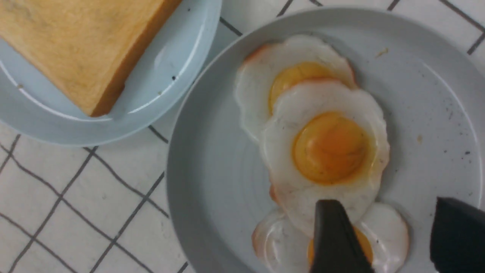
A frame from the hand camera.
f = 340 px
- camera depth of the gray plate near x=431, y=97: 7.5 inches
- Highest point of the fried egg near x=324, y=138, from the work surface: 0.9 inches
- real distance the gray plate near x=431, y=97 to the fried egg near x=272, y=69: 3.5 inches
